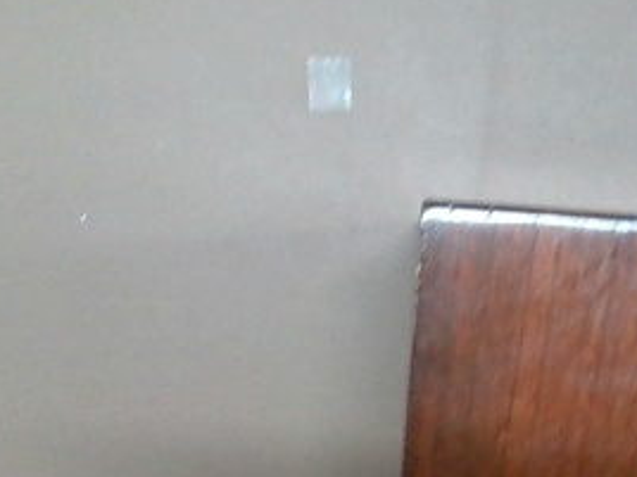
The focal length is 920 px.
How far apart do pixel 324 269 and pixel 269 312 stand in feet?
0.137

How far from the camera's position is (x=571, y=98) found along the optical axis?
1.791 ft

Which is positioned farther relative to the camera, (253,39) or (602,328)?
(253,39)

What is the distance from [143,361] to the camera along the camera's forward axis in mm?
564

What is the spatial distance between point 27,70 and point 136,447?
0.235m

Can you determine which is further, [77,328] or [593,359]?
[77,328]

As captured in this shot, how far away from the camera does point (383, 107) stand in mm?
555

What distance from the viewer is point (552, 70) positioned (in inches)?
21.54

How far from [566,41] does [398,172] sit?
0.402 ft

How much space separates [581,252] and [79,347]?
0.341 m

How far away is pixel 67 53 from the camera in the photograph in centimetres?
57.3

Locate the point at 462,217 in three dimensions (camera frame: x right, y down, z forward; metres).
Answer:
(0.053, -0.007, 0.342)

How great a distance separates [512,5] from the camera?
1.805ft

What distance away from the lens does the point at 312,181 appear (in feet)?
1.830

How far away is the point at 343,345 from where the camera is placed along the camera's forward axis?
55.3 cm

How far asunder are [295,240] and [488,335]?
9.21 inches

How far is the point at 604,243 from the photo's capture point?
33.7 cm

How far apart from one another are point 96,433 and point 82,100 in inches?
7.89

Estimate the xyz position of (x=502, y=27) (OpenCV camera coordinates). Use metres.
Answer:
(0.107, -0.120, 0.550)

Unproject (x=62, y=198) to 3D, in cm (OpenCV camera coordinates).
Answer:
(-15.3, -2.2, 57.1)
